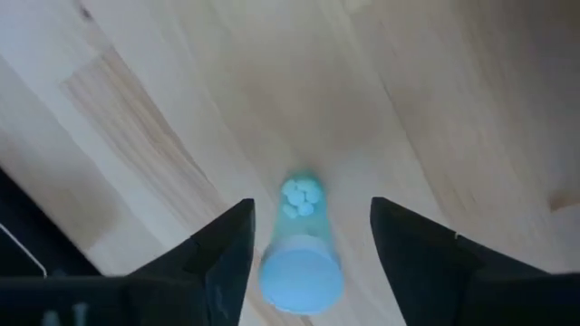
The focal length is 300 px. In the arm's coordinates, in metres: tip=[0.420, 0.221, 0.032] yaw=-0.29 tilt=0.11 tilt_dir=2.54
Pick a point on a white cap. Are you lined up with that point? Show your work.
White cap: at (301, 277)
Spot straight below the gripper: (319, 214)
Error right in the picture: about -0.004 m
Error up in the picture: about -0.010 m
Picture right, in the arm's axes = (cos(yaw), sin(yaw)) = (cos(-0.29), sin(-0.29)) = (0.958, -0.286)
Picture up, in the arm's axes = (-sin(yaw), cos(yaw)) = (0.286, 0.958)
Move = error right * picture right + error up * picture up = -0.004 * (0.958, -0.286) + (-0.010) * (0.286, 0.958) = (-0.007, -0.008) m
Goal = tip + move = (0.420, 0.221) + (-0.007, -0.008) = (0.413, 0.213) m
Length of the move = sqrt((-0.007)^2 + (-0.008)^2) = 0.011 m
Lined up (within 0.02 m)? 0.011 < 0.02, so yes
